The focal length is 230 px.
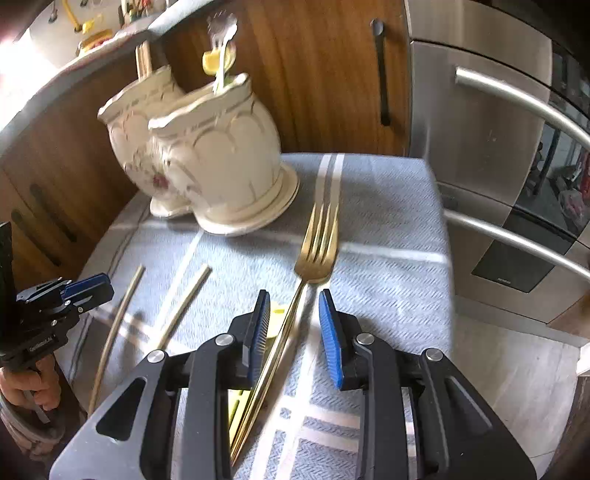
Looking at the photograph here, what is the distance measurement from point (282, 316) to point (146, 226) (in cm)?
21.6

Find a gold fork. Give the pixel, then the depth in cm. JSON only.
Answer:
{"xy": [316, 251], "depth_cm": 16.6}

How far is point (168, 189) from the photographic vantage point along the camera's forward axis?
0.181m

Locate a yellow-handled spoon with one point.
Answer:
(274, 317)

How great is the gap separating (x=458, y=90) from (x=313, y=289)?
0.286m

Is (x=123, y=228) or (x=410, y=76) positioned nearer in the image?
(x=410, y=76)

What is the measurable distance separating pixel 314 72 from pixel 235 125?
0.223 meters

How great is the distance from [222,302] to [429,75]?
32.8cm

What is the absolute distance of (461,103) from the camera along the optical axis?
18.2cm

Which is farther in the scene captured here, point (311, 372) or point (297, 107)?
point (297, 107)

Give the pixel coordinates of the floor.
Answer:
(516, 369)

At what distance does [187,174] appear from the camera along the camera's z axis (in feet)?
0.428

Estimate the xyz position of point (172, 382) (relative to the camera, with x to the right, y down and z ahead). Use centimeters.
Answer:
(-4.2, 4.9, 6.1)

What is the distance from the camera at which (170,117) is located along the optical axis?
0.345 feet

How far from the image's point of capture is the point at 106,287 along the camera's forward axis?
149 mm

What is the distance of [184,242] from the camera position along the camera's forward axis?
20.8 cm

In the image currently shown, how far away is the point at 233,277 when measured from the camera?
17.0cm

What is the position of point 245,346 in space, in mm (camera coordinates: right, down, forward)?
(-17, 38, 75)

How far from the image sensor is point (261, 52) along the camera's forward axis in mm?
255
